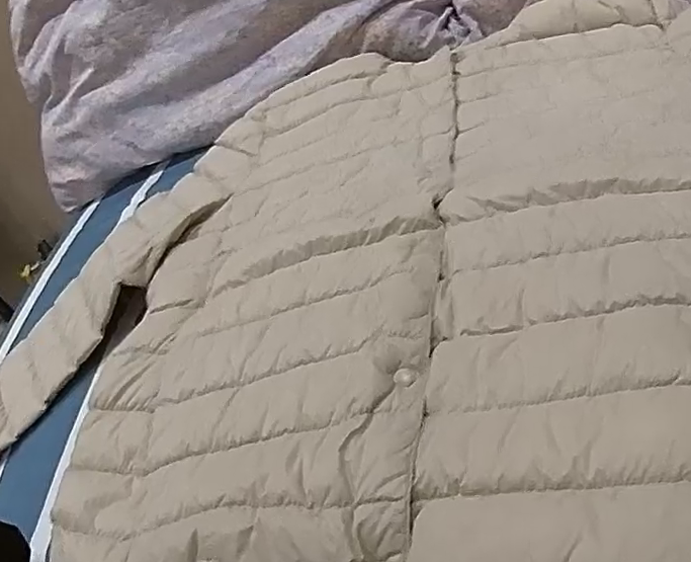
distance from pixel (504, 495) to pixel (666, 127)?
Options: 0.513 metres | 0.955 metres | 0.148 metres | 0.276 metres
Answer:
0.276 metres
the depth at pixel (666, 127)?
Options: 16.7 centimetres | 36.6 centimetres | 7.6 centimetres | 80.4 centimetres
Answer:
36.6 centimetres
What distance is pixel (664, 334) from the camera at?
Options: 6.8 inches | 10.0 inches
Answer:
10.0 inches
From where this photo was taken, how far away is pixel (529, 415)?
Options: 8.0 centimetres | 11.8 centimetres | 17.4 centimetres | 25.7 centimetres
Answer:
25.7 centimetres
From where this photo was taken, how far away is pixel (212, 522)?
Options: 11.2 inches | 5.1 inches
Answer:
11.2 inches
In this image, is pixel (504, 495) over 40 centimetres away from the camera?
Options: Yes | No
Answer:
No
